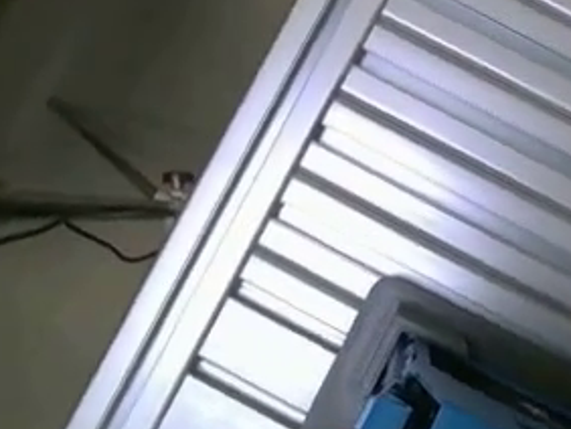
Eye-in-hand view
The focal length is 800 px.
Between the spot at [262, 345] and the disk seen at [414, 427], what's closest to the camera?
=> The disk seen at [414, 427], I think.
Of the spot at [365, 351] and the spot at [136, 173], which lies nearer to the camera?
=> The spot at [365, 351].
What's the camera depth reading for the spot at [144, 266]?
=> Around 126.1 cm.
the depth at the spot at [39, 11]?
=> Around 131.6 cm.
Which is nearest the camera out of the spot at [318, 235] and the spot at [45, 41]?
=> Looks like the spot at [318, 235].
What's the straight distance from the spot at [144, 266] over to the disk seen at [414, 427]?
=> I'd say 108.6 cm.
